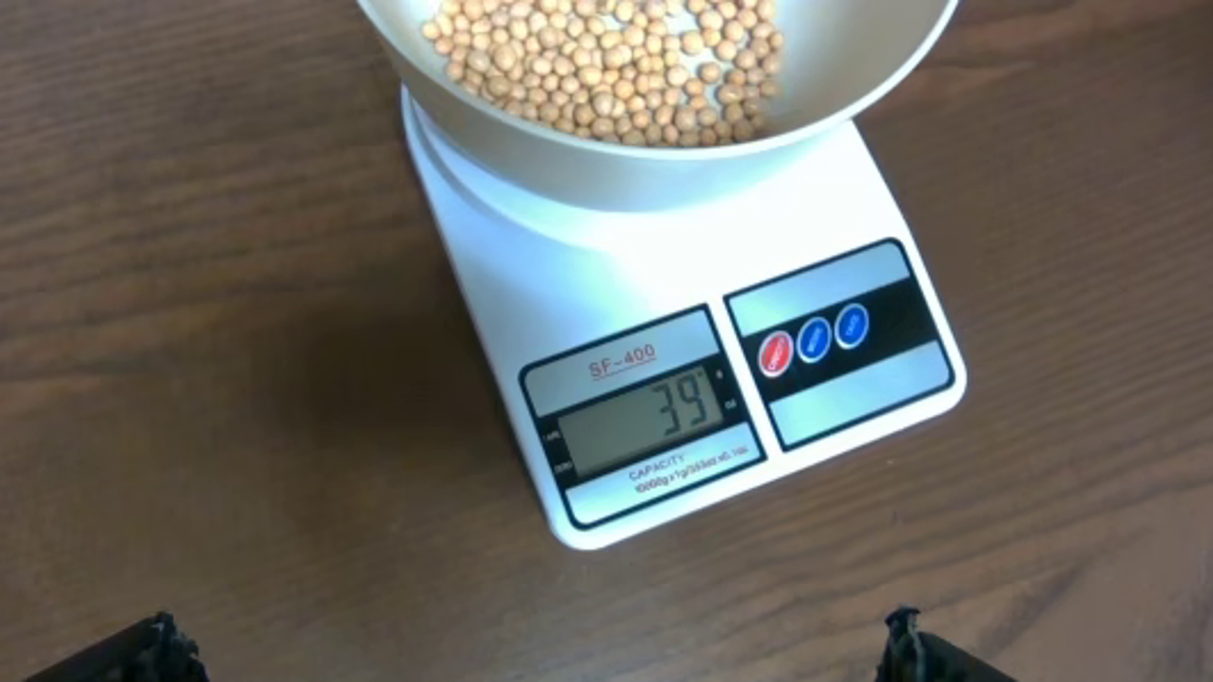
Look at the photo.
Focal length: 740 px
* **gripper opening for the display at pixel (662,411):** 2 centimetres
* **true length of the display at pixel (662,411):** 5 centimetres
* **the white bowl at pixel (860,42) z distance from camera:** 21 centimetres
